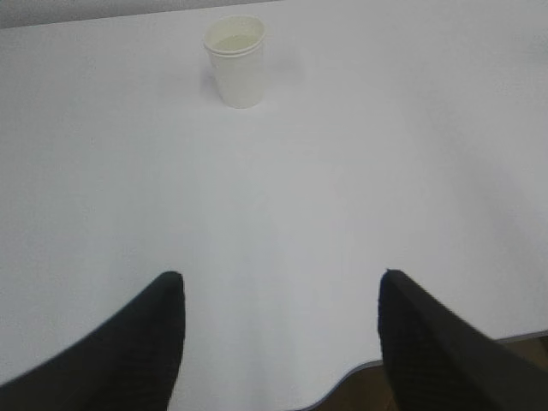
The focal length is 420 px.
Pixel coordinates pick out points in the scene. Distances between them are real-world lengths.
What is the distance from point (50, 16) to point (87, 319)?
55.3cm

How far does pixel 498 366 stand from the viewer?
0.07 meters

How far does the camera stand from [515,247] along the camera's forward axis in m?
0.39

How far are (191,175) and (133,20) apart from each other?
0.33m

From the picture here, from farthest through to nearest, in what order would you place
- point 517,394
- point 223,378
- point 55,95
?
point 55,95, point 223,378, point 517,394

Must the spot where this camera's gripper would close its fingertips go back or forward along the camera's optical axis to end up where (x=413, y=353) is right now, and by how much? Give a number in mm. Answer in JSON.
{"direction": "back", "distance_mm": 26}

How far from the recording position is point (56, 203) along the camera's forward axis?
437 millimetres

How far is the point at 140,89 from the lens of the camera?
21.55 inches

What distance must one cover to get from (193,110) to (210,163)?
0.09m

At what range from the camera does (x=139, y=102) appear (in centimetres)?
53.2

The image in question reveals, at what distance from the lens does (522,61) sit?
564 millimetres

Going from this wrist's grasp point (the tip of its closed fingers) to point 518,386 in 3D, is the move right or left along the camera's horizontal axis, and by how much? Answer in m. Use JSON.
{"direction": "right", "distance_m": 0.036}

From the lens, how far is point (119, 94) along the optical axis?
54.2cm

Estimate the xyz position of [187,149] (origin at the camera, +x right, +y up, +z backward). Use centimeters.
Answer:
(-9.9, 4.8, -48.0)

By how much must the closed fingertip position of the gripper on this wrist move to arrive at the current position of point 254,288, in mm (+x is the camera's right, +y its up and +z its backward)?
(-19, -55, -253)

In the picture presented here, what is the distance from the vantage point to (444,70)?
556mm

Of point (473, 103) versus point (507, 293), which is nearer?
point (507, 293)

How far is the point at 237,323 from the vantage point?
13.96 inches

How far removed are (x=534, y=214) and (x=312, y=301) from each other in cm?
23.7

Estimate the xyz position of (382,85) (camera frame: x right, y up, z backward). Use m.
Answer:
(0.139, 0.136, -0.541)

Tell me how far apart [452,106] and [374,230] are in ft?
0.70

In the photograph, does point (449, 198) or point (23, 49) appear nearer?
point (449, 198)

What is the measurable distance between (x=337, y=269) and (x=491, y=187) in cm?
18.9

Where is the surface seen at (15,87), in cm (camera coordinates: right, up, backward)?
(-33.7, 13.6, -55.5)

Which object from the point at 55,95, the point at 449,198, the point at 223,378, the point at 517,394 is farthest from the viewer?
the point at 55,95

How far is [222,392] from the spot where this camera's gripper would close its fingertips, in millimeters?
238

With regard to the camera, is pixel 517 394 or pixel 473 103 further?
pixel 473 103
